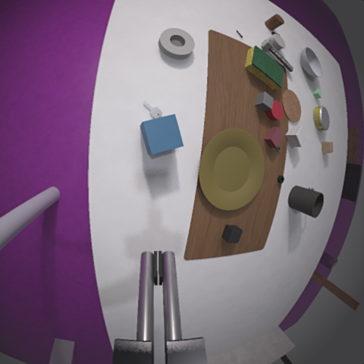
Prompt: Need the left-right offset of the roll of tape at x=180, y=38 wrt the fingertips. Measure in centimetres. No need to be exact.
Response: Roughly 5 centimetres to the right for the roll of tape at x=180, y=38.

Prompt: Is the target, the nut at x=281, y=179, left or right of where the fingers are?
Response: The answer is right.

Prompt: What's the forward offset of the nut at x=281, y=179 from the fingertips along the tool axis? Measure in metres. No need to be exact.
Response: Roughly 0.25 metres.

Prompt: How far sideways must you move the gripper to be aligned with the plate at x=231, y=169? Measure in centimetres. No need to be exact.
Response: 16 centimetres to the right, more or less.

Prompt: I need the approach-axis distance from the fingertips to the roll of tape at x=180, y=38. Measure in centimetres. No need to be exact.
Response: It's 30 centimetres.

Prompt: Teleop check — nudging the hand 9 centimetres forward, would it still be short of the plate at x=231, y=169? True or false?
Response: true

